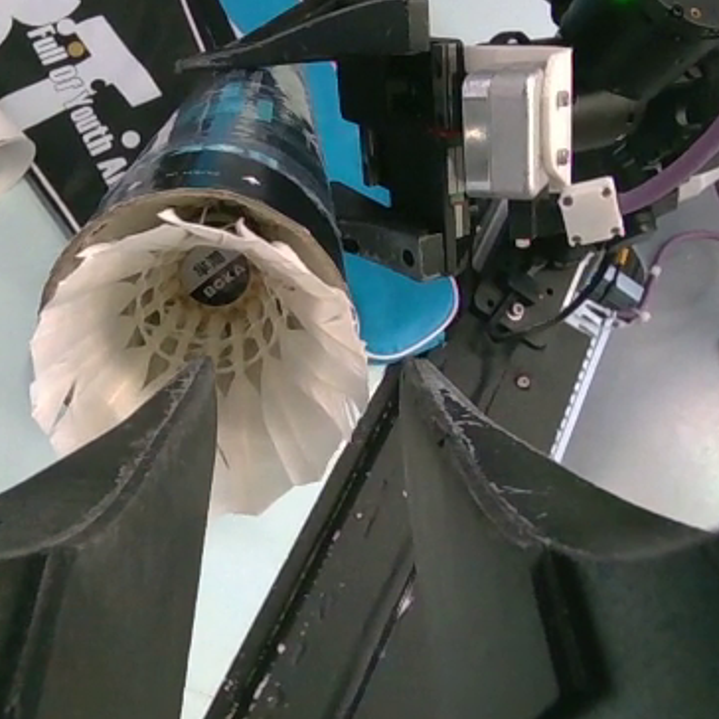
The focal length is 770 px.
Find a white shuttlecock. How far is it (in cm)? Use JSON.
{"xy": [172, 295], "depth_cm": 18.8}
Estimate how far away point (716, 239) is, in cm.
70.1
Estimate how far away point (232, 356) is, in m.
0.184
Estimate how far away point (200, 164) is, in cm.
17.2
